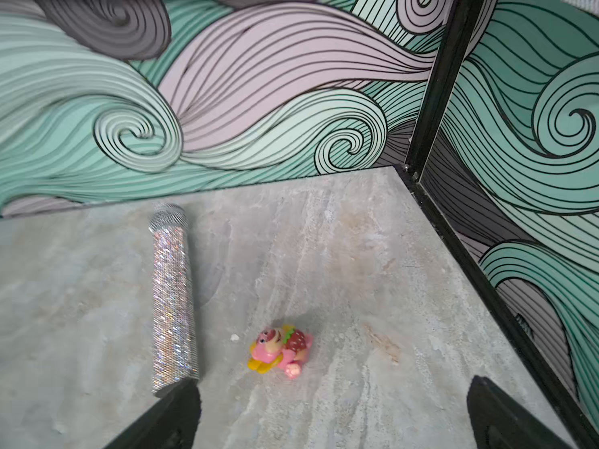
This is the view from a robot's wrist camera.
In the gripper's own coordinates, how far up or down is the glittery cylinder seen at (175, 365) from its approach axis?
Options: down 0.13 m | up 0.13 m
down 0.13 m
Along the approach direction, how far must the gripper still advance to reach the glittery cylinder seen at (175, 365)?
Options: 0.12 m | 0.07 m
0.12 m
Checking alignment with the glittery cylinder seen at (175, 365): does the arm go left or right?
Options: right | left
left
